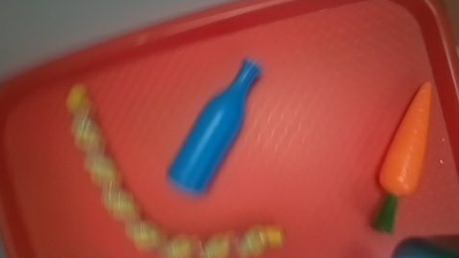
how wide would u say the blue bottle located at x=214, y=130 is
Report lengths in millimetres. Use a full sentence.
The blue bottle located at x=214, y=130 measures 31 mm across.
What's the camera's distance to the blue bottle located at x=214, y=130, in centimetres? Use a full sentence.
The range from the camera to the blue bottle located at x=214, y=130 is 23 cm.
